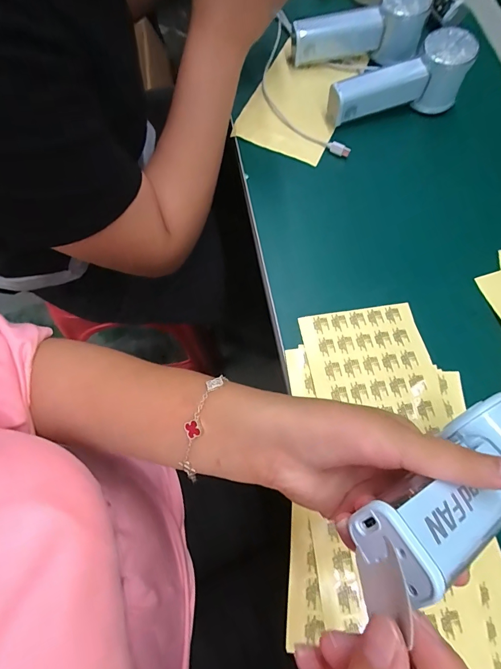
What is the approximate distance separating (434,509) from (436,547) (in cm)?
1.7

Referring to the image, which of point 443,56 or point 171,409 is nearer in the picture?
point 171,409

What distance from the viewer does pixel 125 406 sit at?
0.227 meters

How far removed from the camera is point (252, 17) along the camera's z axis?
33.4cm

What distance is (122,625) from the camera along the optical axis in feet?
0.624

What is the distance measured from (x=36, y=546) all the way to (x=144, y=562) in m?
0.168

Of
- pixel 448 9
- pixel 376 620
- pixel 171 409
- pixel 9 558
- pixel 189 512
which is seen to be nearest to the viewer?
pixel 376 620

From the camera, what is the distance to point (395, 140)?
0.402 metres

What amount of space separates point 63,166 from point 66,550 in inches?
9.78

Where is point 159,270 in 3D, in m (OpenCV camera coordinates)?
(-0.101, -0.071, 0.401)

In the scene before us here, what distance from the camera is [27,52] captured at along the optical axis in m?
0.212

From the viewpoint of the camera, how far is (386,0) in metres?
0.401

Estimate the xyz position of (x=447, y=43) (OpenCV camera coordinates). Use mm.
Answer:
(204, -301, 374)

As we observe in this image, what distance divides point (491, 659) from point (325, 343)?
0.810 ft

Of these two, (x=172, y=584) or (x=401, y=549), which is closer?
(x=401, y=549)

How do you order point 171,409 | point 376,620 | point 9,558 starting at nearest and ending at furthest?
point 376,620 < point 9,558 < point 171,409

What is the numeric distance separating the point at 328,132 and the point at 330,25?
0.391 feet

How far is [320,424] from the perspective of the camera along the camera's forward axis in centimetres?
18.2

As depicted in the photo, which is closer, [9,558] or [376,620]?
[376,620]

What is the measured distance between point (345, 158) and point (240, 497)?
0.388 metres

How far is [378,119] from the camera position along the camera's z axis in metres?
0.405

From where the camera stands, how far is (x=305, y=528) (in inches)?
10.49

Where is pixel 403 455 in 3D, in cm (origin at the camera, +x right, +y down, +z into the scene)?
(7.2, 5.7, 16.9)
